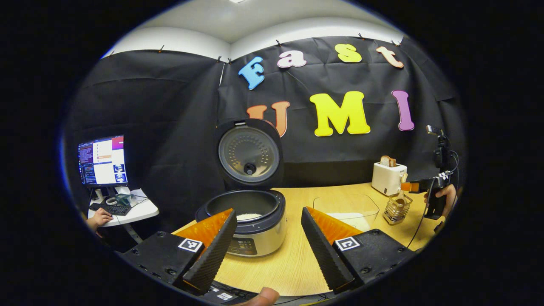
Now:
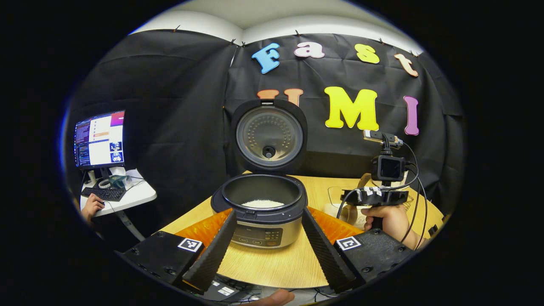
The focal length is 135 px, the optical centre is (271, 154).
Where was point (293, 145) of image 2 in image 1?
[271, 160]
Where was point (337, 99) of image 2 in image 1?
[323, 106]
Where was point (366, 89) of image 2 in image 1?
[351, 90]
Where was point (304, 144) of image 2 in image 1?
[281, 159]
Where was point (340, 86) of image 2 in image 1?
[325, 93]
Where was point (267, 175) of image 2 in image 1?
[248, 191]
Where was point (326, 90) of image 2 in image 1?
[311, 98]
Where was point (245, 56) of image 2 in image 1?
[232, 73]
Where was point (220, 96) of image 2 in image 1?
[213, 116]
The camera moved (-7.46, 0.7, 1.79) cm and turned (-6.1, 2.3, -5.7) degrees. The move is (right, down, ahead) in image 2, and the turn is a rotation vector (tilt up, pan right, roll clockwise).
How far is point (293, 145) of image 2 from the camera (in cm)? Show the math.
Same point in image 1: (271, 160)
Lens distortion: small
Corrected for the turn = (271, 160) rotated by (6.1, -2.3, 5.7) degrees = (266, 145)
Disparity in x = 266 - 293 = -27 px
Pixels from centre = 266 - 271 = -5 px
Depth = (focal length * move right - pixels from centre * move ahead) / disparity = (135 * (-7.46) - (-5) * 1.79) / (-27) = (-1007.1 - (-8.95)) / (-27) = -998.15 / (-27) = 37.0 cm
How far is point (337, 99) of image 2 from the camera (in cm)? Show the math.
Same point in image 1: (323, 106)
Lens distortion: too large to triangulate
Depth ~ 65.7 cm
